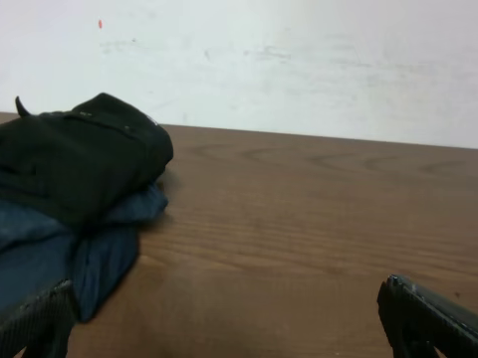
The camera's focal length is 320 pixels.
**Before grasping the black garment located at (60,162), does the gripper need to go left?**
Yep.

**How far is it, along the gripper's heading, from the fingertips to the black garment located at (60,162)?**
0.167 m.

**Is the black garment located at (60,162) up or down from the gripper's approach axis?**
Down.

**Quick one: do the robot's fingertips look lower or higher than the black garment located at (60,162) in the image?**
Lower.

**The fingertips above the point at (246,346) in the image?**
Yep.

